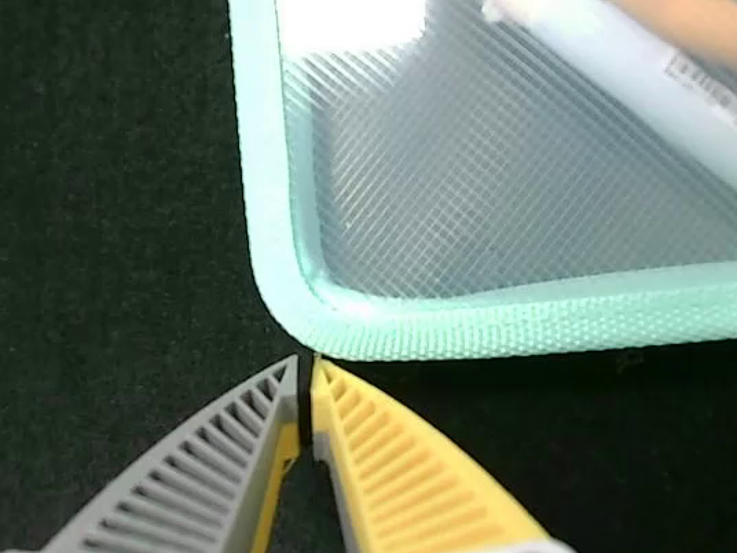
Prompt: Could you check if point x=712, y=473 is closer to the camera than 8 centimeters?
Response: no

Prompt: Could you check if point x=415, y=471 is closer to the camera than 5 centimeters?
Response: no

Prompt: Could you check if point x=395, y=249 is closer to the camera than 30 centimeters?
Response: yes

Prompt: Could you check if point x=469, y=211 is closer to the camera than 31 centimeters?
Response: yes

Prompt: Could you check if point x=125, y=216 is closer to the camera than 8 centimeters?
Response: no

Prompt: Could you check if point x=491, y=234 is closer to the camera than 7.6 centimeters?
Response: no

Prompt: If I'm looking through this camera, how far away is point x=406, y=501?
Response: 9.1 centimeters

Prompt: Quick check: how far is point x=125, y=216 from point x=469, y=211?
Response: 7.5 centimeters

